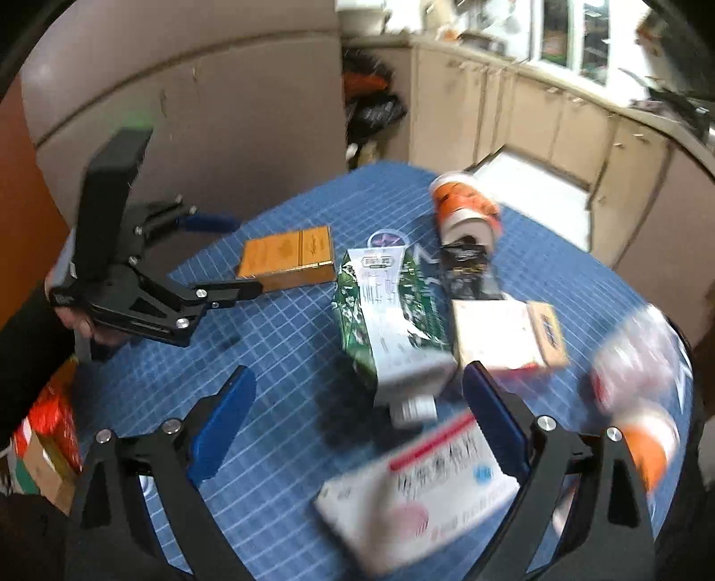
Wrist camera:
Q1. what depth is pixel <185, 117> at
Options: 175 mm | 453 mm | 282 mm | 728 mm
A1. 282 mm

Q2. Checking: how far is pixel <444, 163> from my camera right now?
Options: 647 mm | 368 mm | 1136 mm | 1995 mm
A2. 1136 mm

Q3. i need the depth for the blurred white medicine box near <416, 487>
Options: 126 mm | 182 mm | 87 mm | 263 mm
A3. 126 mm

Q4. Work out how far the green carton near <393, 322> is from the camera's viewpoint.
Options: 111 mm | 182 mm | 67 mm | 41 mm
A4. 182 mm

Q5. In the actual world, pixel <444, 373> is how far from the green carton near <393, 322>?
Options: 23 mm | 103 mm | 11 mm | 49 mm
A5. 49 mm

Q6. Is pixel <456, 305> less than 500 mm from the camera?
Options: Yes | No
A6. Yes

Q7. what depth is pixel <562, 342> at
Options: 107 mm | 169 mm | 43 mm | 67 mm
A7. 169 mm

